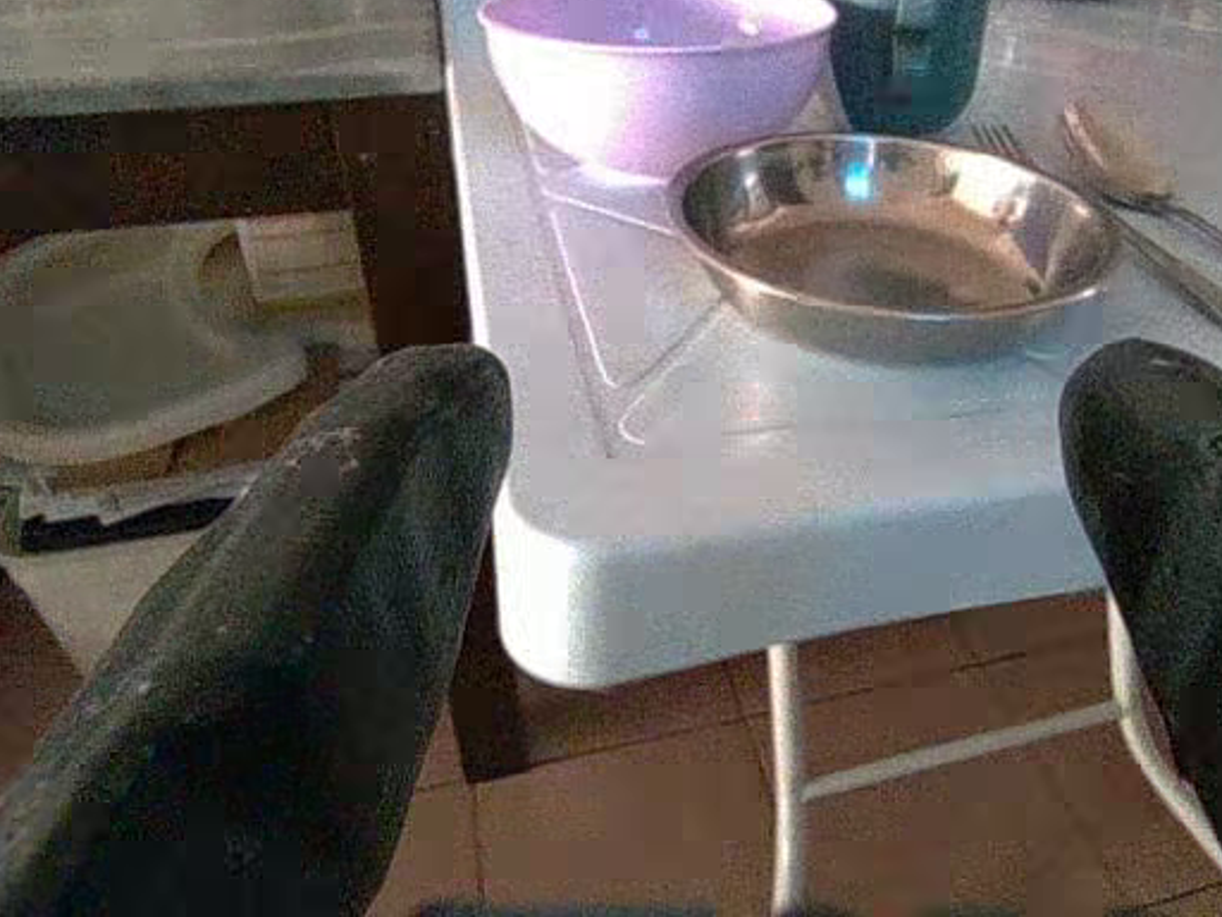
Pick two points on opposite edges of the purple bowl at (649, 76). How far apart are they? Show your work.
Real size ≈ 12.1 cm
Edges: (498, 73), (818, 81)
Size in the image = √((818 - 498)² + (81 - 73)²) = 320 px
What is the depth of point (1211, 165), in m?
0.444
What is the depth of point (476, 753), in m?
0.913
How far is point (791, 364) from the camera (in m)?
0.278
